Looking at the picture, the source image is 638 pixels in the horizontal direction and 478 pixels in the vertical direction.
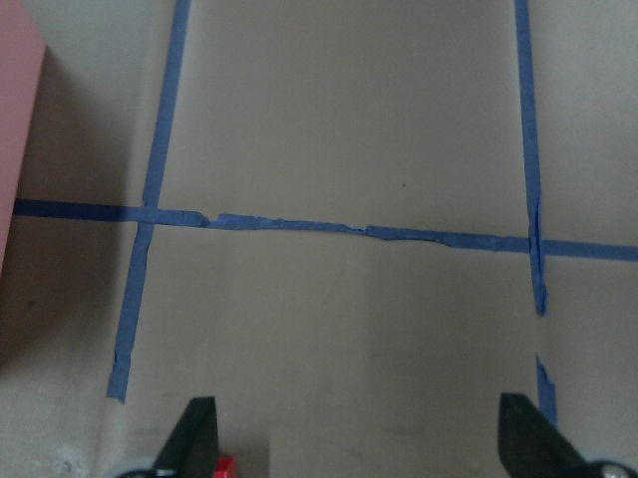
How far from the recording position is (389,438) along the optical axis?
254mm

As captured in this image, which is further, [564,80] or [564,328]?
[564,80]

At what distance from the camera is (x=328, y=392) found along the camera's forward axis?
0.847 feet

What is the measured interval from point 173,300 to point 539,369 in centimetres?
21.5

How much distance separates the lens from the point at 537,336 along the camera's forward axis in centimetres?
27.4

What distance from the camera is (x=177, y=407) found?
25.1 centimetres

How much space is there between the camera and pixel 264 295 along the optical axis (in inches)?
10.61

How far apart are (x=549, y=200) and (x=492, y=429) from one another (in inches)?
5.69

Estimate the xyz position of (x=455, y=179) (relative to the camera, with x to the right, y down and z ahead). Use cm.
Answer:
(8.5, -3.8, 29.5)

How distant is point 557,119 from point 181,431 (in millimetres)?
300

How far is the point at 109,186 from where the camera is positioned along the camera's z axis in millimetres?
281

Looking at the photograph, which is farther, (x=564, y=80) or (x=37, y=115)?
(x=564, y=80)

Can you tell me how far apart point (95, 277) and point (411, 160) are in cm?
20.3

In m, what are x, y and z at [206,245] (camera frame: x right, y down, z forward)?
(-0.068, 0.004, 0.275)

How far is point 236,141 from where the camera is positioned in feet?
0.961

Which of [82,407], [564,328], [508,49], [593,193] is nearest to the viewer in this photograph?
[82,407]

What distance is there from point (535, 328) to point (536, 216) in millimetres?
69

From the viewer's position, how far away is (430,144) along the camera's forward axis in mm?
300

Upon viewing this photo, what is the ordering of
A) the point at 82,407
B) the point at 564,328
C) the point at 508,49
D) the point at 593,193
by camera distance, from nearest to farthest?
1. the point at 82,407
2. the point at 564,328
3. the point at 593,193
4. the point at 508,49

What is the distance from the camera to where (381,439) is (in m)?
0.253

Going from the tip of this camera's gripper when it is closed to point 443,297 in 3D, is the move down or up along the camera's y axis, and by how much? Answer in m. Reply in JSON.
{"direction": "up", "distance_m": 0.023}

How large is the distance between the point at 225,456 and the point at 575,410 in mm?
198

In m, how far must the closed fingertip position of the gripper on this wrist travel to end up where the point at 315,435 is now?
0.105

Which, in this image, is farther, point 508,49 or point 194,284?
point 508,49

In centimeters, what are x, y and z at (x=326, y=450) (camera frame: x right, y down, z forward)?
(0.3, 11.4, 25.0)

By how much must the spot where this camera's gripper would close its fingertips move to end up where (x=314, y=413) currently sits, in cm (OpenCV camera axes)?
(-1.5, 3.8, 9.5)

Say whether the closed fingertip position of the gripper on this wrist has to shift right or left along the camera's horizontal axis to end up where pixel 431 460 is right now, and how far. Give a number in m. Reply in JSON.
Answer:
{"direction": "right", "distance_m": 0.048}
